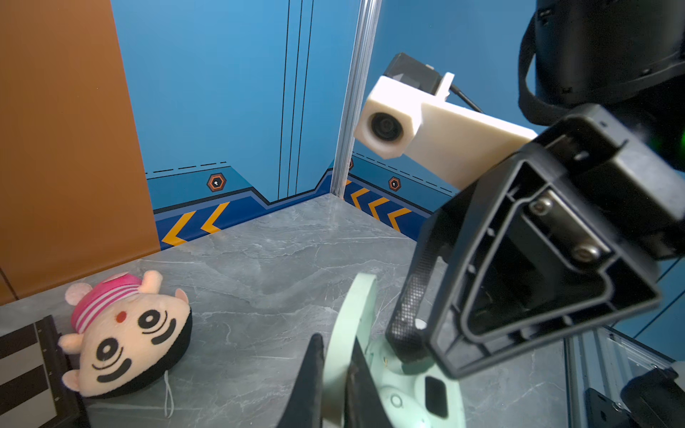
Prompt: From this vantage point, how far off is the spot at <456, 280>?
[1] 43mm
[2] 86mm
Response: 2

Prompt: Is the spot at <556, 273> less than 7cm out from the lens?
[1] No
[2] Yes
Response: 1

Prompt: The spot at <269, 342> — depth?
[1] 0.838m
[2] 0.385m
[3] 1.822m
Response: 2

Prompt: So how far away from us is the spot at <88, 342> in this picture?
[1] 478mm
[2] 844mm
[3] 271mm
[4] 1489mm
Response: 3

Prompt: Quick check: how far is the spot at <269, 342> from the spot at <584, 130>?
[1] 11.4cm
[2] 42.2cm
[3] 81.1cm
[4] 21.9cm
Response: 2

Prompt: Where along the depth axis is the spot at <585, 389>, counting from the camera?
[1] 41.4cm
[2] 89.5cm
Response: 1

